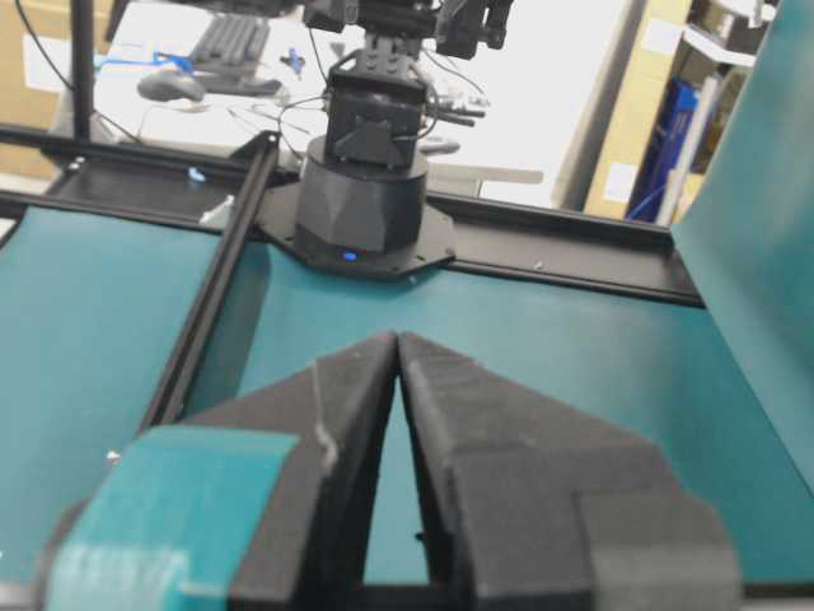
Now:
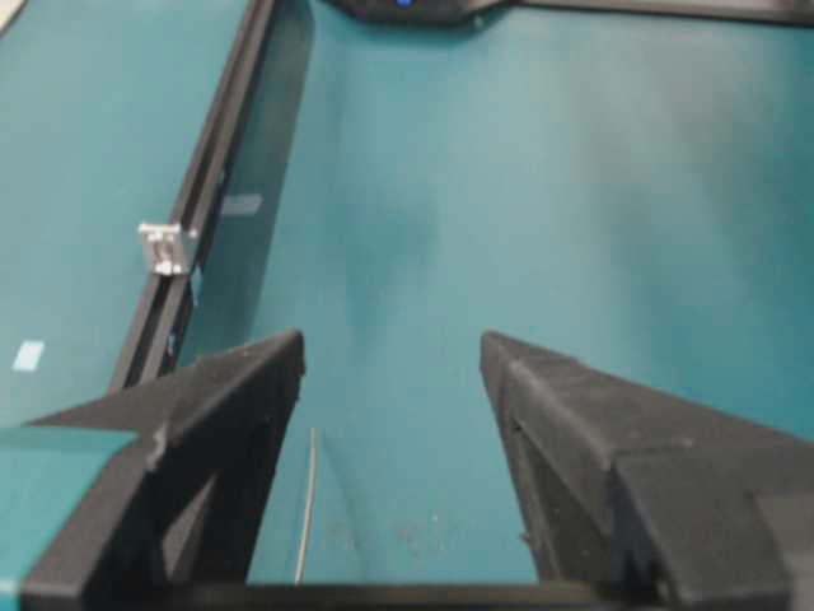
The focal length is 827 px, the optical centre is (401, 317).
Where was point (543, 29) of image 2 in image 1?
[466, 288]
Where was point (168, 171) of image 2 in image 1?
[133, 392]
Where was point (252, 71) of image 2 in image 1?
[216, 311]
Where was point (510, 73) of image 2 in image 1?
[436, 324]
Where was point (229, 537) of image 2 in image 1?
on the gripper
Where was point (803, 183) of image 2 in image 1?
[676, 437]
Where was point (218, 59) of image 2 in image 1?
[185, 294]
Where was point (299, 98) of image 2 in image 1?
[253, 334]
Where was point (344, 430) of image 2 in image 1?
out of view
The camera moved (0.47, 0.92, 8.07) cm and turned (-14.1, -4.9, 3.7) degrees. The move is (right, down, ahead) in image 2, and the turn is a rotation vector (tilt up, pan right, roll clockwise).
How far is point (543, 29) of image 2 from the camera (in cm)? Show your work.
In image 1: (466, 288)
Lens distortion: small
Corrected for the turn = (466, 288) rotated by (14.1, 4.9, -3.7) degrees = (533, 70)
Shift in y = 70 - 29 = 41 px
Pixels from centre = 70 - 317 = -247 px
Depth = (focal length * move down - pixels from centre * move ahead) / shift = (827 * 0.92 - (-247) * 8.07) / 41 = (760.84 - (-1993.29)) / 41 = 2754.13 / 41 = 67.2 cm
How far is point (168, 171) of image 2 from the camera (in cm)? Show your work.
In image 1: (133, 392)
Lens distortion: small
Corrected for the turn = (133, 392) rotated by (14.1, 4.9, -3.7) degrees = (207, 203)
Shift in x = 207 - 168 = 39 px
Pixels from centre = 207 - 401 = -194 px
Depth = (focal length * move right - pixels from centre * move ahead) / shift = (827 * 0.47 - (-194) * 8.07) / 39 = (388.69 - (-1565.58)) / 39 = 1954.27 / 39 = 50.1 cm
